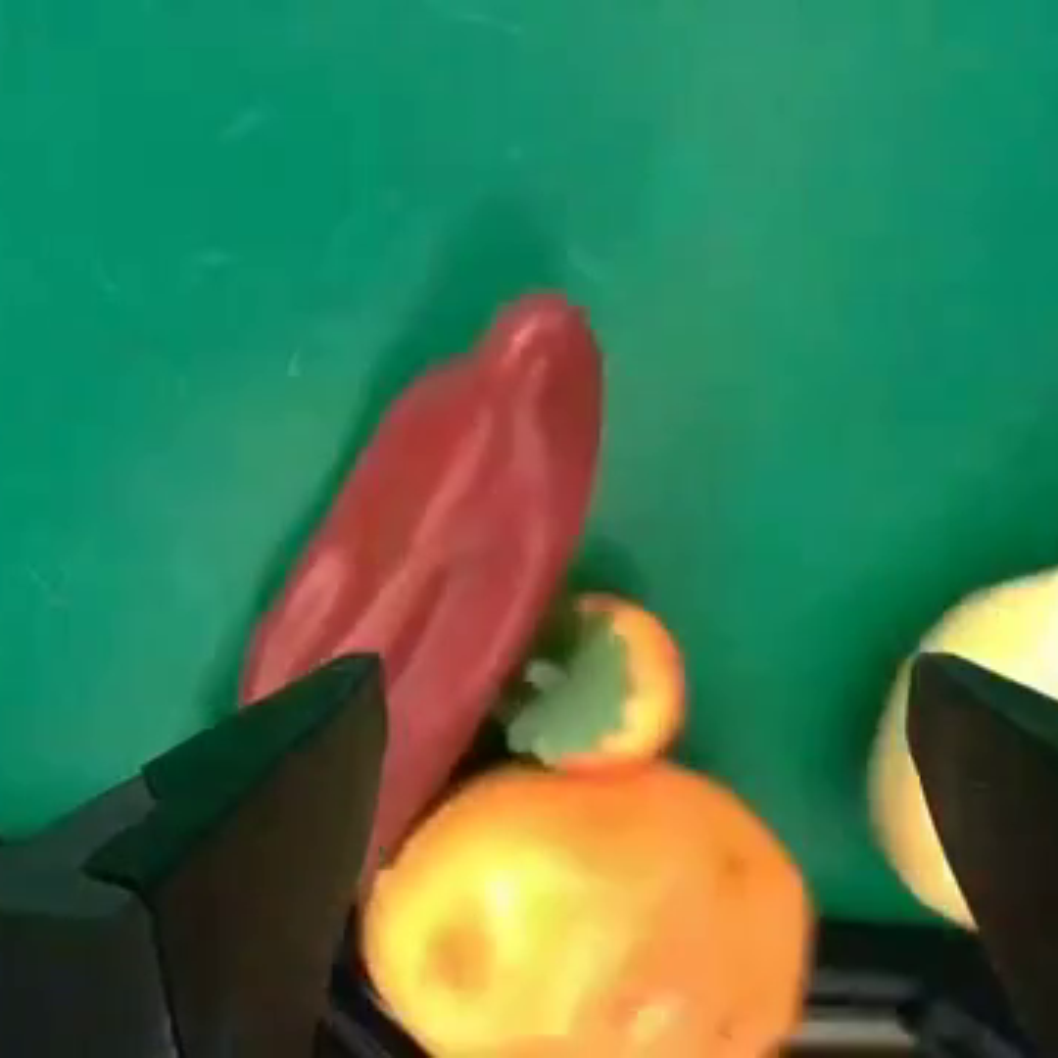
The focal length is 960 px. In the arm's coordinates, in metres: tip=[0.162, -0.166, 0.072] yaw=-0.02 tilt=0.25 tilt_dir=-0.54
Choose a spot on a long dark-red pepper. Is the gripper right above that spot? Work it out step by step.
Long dark-red pepper: at (436, 545)
Where the gripper would land: (573, 526)
Error right in the picture: about -0.022 m
Error up in the picture: about -0.001 m
Picture right, in the arm's axes = (cos(yaw), sin(yaw)) = (cos(-0.02), sin(-0.02)) = (1.000, -0.020)
Picture up, in the arm's axes = (-sin(yaw), cos(yaw)) = (0.020, 1.000)
Move = error right * picture right + error up * picture up = -0.022 * (1.000, -0.020) + (-0.001) * (0.020, 1.000) = (-0.022, -0.001) m
Goal = tip + move = (0.162, -0.166) + (-0.022, -0.001) = (0.140, -0.167) m
Length of the move = sqrt((-0.022)^2 + (-0.001)^2) = 0.022 m
Lined up (within 0.02 m)? 0.022 >= 0.02, so no
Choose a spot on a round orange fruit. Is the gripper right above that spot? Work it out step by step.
Round orange fruit: at (583, 918)
Where the gripper would land: (573, 526)
Error right in the picture: about -0.004 m
Error up in the picture: about -0.062 m
Picture right, in the arm's axes = (cos(yaw), sin(yaw)) = (cos(-0.02), sin(-0.02)) = (1.000, -0.020)
Picture up, in the arm's axes = (-sin(yaw), cos(yaw)) = (0.020, 1.000)
Move = error right * picture right + error up * picture up = -0.004 * (1.000, -0.020) + (-0.062) * (0.020, 1.000) = (-0.005, -0.062) m
Goal = tip + move = (0.162, -0.166) + (-0.005, -0.062) = (0.157, -0.228) m
Length of the move = sqrt((-0.005)^2 + (-0.062)^2) = 0.062 m
Lined up (within 0.02 m)? 0.062 >= 0.02, so no
